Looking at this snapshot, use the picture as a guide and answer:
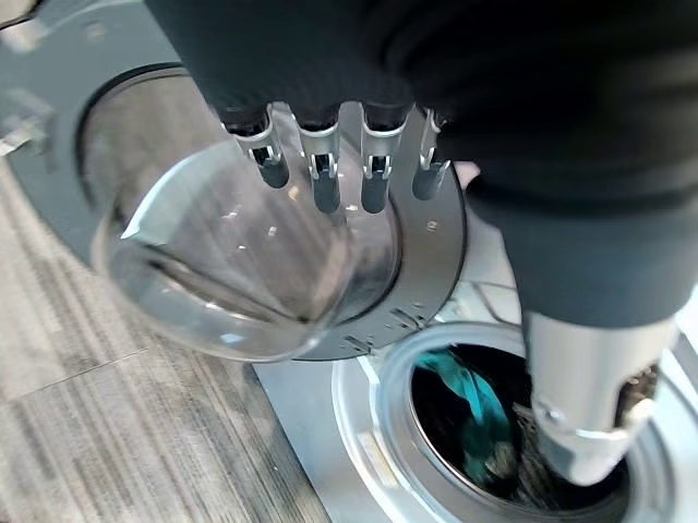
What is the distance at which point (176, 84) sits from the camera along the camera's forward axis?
0.823ft

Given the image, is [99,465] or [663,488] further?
[99,465]

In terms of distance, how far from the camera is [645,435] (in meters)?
0.318

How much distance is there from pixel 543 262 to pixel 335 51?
0.056 metres

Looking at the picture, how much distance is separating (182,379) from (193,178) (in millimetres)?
439

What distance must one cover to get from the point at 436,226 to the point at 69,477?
1.903ft

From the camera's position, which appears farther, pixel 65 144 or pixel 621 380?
pixel 65 144

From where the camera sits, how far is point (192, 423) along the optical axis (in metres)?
0.582

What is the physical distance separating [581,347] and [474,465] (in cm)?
50.8

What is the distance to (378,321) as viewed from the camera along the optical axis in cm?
40.8

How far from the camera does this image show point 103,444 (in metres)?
0.497

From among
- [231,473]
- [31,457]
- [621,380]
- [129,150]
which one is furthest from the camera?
[231,473]

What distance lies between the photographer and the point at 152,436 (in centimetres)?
53.9

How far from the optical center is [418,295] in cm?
36.3

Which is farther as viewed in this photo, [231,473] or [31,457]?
[231,473]

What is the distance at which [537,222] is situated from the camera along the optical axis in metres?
0.063

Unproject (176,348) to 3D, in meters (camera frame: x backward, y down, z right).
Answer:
(-0.620, 0.123, -0.328)

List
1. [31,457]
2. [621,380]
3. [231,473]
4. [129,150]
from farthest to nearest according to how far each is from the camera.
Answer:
[231,473], [31,457], [129,150], [621,380]

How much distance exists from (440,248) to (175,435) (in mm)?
529

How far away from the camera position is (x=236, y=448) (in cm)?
60.8

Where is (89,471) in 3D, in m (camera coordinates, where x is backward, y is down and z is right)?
(-0.474, 0.267, -0.373)

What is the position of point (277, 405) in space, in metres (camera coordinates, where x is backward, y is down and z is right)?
(-0.637, 0.235, -0.148)

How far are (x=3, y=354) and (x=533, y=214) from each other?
67.2 centimetres
